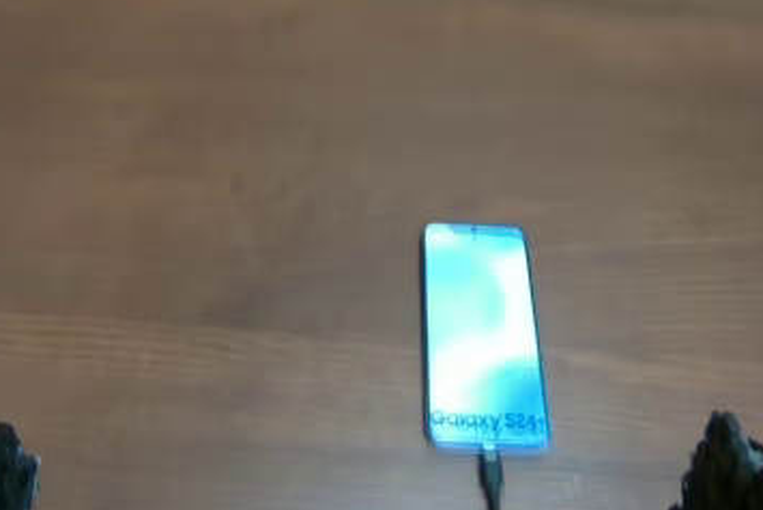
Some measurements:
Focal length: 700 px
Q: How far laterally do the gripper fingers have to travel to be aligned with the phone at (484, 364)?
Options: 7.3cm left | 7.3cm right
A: 7.3cm right
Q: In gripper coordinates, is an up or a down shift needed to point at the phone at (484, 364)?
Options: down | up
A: down
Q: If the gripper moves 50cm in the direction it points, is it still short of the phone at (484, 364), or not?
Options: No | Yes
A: No
